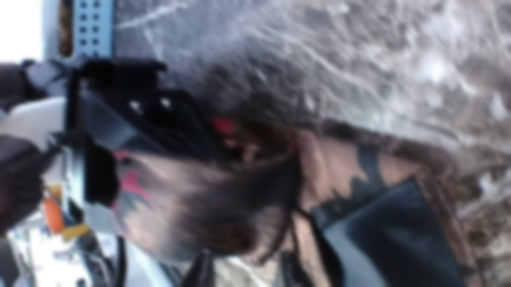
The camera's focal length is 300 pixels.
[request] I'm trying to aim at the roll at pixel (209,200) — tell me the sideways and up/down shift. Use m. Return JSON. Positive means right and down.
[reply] {"right_m": -0.013, "down_m": -0.014}
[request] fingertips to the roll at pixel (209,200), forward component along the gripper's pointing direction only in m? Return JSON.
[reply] {"estimate_m": 0.018}
